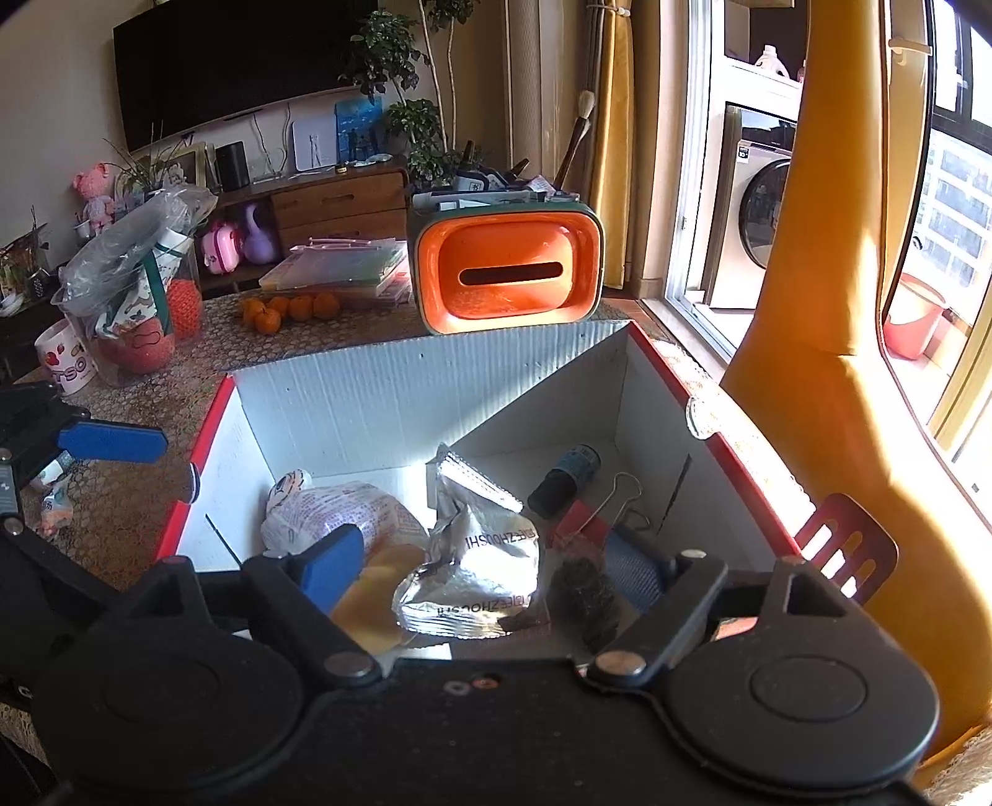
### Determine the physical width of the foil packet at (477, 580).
About 5.8 cm

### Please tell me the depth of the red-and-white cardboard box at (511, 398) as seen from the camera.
About 32.7 cm

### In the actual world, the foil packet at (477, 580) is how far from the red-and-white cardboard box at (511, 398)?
About 14.6 cm

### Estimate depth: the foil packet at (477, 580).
About 21.8 cm

